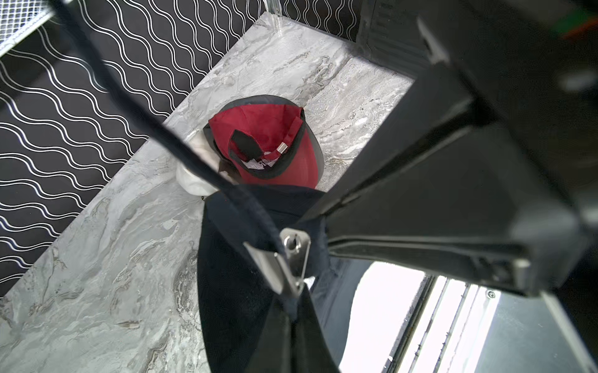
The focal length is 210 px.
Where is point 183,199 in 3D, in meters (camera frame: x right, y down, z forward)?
(-0.258, 0.051, 0.486)

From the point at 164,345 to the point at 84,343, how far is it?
167 mm

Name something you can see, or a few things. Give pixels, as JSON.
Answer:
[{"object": "red cap", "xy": [275, 145]}]

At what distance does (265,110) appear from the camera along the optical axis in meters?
0.42

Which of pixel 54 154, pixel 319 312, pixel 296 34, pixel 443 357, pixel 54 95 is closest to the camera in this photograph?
pixel 319 312

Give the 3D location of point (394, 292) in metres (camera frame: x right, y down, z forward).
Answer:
(0.177, 0.193, 0.371)

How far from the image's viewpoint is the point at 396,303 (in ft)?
1.20

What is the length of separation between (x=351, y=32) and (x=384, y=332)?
0.71 meters

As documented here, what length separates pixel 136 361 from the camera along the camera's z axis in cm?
38.4

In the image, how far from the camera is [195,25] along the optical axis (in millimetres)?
553

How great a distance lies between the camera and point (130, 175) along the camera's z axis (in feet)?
1.73

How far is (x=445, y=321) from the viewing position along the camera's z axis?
347 mm

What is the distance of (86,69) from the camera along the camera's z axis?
410mm

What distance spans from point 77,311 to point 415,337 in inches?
25.64

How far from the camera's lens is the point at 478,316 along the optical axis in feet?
1.12

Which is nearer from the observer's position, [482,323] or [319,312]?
[319,312]

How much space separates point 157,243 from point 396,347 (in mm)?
497

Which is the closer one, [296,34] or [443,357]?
[443,357]
